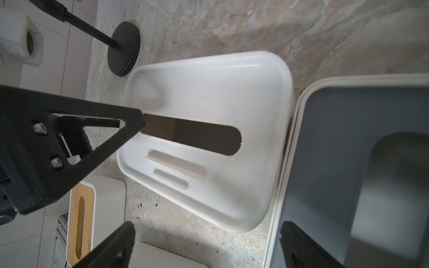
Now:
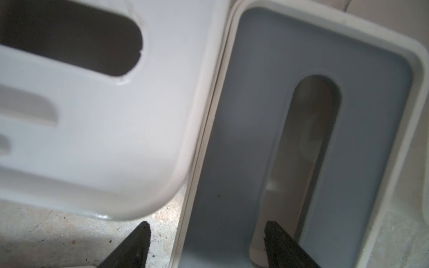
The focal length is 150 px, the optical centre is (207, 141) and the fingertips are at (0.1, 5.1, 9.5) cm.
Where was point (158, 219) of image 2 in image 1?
[251, 244]
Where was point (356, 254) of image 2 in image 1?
out of view
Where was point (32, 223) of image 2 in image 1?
[178, 225]
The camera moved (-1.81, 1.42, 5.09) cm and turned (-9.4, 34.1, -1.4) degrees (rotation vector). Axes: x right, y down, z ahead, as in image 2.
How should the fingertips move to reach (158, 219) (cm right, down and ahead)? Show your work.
Same point in image 1: (251, 244)
Lens distortion: small
Corrected for the turn = (251, 244) rotated by (9.4, -34.1, 1.4) degrees = (157, 212)
Parallax in y = 212 - 219 = -7 px, too small to triangulate
Depth by eye: about 15.2 cm
Right of the camera: about -4.9 cm
Down from the camera: about 7.3 cm
From the fingertips = (right, down, depth) - fingertips = (-4.9, 7.3, 15.2) - (0.1, 5.1, 9.5) = (-5.0, 2.2, 5.7) cm
Between the fingers? no
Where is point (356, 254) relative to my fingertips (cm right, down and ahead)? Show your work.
Same point in image 1: out of view, so can't triangulate
Depth by eye: about 9.7 cm
Right of the camera: about 9.7 cm
Down from the camera: about 6.8 cm
From the fingertips = (right, down, depth) - fingertips = (9.7, 6.8, 9.7) - (0.1, 5.1, 9.5) = (9.6, 1.7, 0.2) cm
Between the fingers? no
